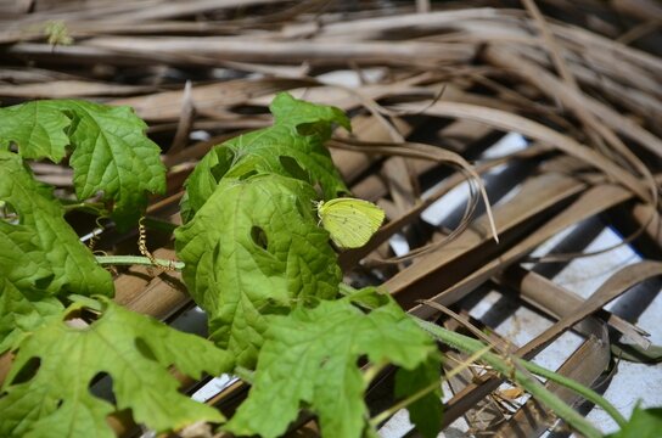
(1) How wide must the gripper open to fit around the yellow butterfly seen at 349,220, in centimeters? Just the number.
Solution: 2.2
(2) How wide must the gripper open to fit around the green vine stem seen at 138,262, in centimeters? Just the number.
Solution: 0.3
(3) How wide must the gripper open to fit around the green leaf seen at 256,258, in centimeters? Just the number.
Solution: 5.9
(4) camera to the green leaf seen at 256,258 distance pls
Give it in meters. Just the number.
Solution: 0.404
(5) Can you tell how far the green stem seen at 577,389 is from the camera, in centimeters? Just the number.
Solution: 39.3
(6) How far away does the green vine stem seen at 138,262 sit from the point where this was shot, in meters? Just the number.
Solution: 0.439
